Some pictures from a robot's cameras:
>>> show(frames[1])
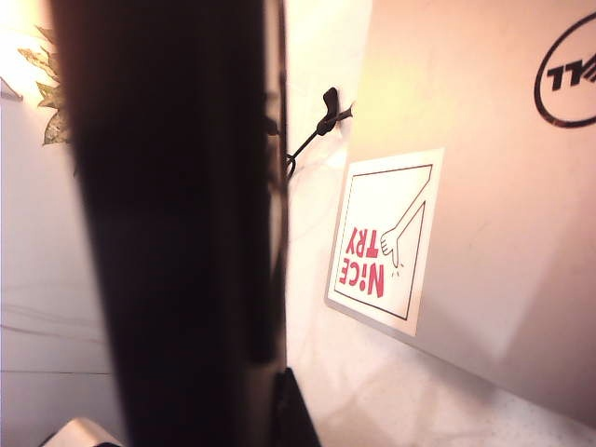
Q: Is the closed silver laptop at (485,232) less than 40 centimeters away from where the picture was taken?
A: yes
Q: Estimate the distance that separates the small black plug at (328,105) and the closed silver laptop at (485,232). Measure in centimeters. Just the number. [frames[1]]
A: 23
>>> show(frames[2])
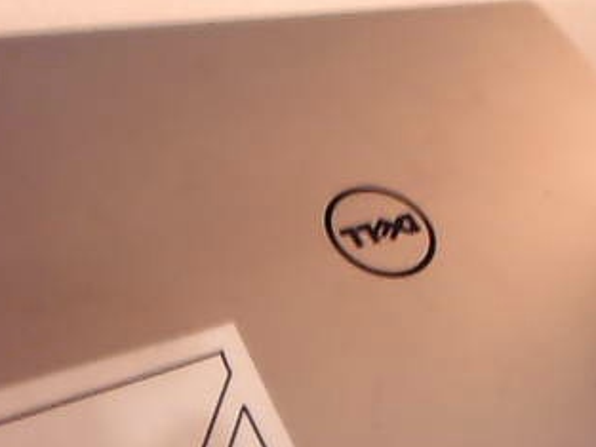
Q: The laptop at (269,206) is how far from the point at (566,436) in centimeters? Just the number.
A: 12
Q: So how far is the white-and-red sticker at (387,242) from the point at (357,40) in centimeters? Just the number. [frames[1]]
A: 20
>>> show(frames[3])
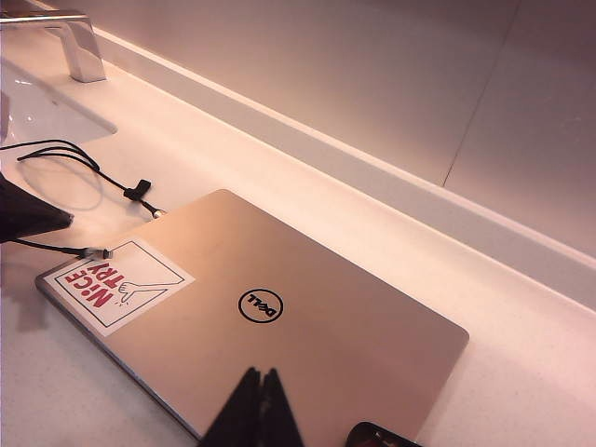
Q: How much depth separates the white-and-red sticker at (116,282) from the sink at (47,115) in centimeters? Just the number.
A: 28
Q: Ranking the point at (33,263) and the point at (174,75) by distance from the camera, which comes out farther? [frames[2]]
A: point at (174,75)
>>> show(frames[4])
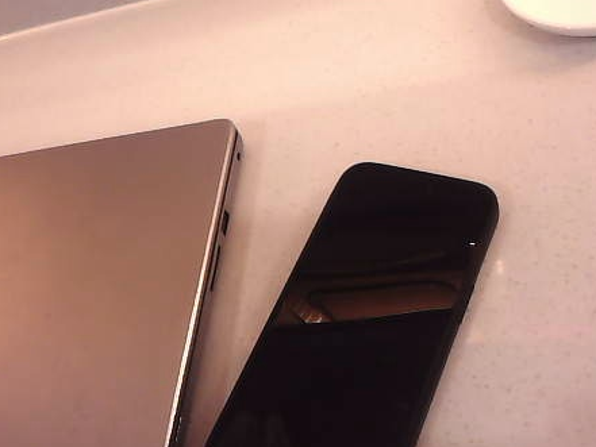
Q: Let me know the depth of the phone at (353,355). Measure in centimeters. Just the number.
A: 26
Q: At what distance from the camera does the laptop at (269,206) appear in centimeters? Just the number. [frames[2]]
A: 29
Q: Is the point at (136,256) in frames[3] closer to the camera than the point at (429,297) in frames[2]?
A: no
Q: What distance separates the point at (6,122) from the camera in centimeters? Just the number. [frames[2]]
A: 29
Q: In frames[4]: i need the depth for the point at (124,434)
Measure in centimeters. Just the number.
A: 26
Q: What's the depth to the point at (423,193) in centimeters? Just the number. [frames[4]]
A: 29
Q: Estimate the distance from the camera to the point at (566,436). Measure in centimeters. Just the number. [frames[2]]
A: 26
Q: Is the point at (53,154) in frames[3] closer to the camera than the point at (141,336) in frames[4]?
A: no
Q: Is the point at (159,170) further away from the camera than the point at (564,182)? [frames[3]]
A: yes
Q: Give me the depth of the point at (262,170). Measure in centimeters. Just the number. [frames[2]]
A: 30
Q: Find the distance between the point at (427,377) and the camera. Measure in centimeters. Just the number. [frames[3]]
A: 35
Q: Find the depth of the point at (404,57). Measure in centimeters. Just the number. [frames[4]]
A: 35
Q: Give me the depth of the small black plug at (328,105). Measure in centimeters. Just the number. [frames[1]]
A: 37
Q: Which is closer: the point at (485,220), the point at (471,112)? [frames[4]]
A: point at (485,220)
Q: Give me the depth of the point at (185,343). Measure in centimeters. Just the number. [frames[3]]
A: 34
